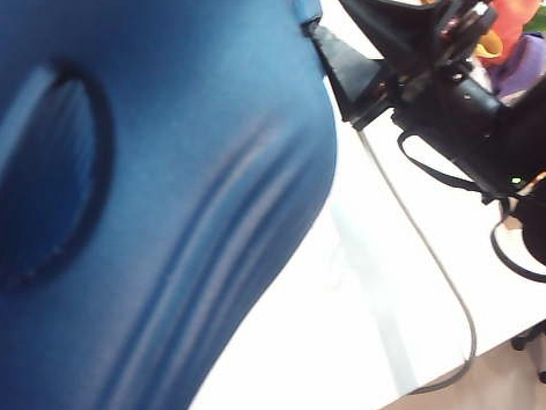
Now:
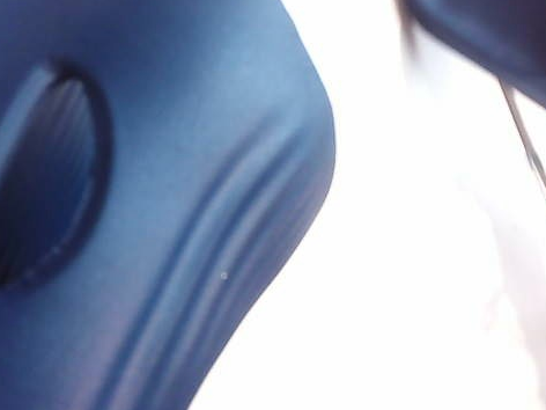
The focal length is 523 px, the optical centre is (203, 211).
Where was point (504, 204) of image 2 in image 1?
[344, 186]
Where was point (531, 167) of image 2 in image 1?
[366, 151]
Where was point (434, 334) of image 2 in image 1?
[288, 307]
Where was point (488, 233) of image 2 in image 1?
[331, 212]
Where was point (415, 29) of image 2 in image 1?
hidden
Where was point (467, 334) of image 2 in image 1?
[318, 303]
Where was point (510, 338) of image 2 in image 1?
[358, 303]
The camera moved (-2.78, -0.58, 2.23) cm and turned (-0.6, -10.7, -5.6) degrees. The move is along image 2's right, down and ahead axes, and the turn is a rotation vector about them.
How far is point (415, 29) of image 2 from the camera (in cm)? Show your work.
Match in image 1: hidden, so can't triangulate
Depth by eye ≈ 42.0 cm
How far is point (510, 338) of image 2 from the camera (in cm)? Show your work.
Match in image 1: (358, 303)
Lens distortion: small
Corrected for the turn = (358, 303) rotated by (0.6, 10.7, 5.6) degrees = (461, 325)
Disparity in x = 461 − 510 = -49 px
Pixels from centre = 461 − 203 = 258 px
Depth = (focal length × move right − pixels from centre × move ahead) ÷ disparity = (523 × (-2.78) − 258 × 2.23) ÷ (-49) = (-1453.94 − 575.34) ÷ (-49) = -2029.28 ÷ (-49) = 41.4 cm
